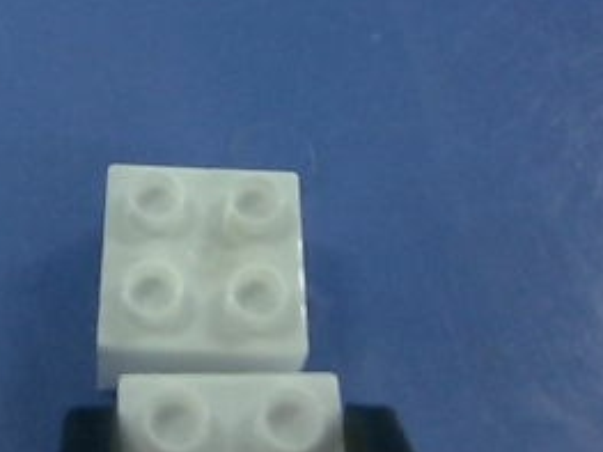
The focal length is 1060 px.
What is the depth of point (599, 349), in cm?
18.3
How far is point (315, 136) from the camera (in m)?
0.206
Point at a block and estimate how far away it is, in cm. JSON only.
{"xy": [200, 244], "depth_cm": 16.9}
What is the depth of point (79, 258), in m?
0.190
